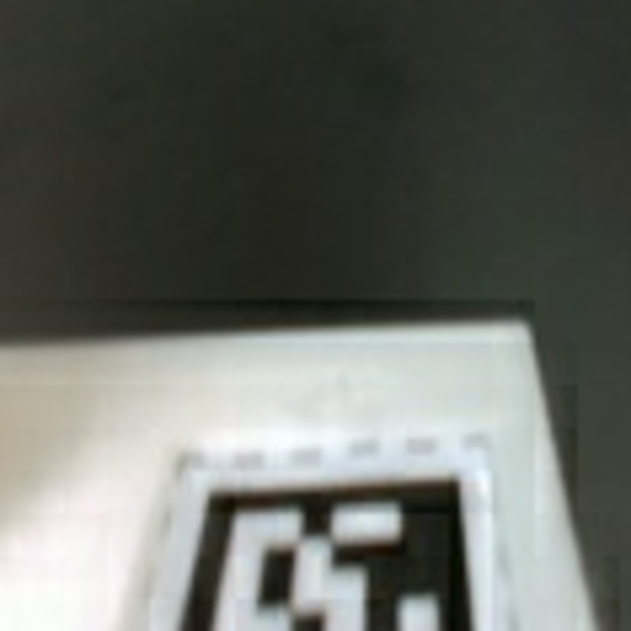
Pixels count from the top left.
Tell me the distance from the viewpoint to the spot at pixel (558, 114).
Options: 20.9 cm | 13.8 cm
13.8 cm

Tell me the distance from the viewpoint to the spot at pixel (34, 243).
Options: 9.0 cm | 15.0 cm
15.0 cm

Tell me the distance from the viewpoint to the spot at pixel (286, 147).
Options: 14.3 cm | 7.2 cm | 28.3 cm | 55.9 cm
14.3 cm

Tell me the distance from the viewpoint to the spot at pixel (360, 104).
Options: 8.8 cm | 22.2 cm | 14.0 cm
14.0 cm

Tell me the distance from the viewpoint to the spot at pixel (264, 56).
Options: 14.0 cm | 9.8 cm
14.0 cm

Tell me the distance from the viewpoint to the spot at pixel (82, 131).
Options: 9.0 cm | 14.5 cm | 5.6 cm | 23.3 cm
14.5 cm

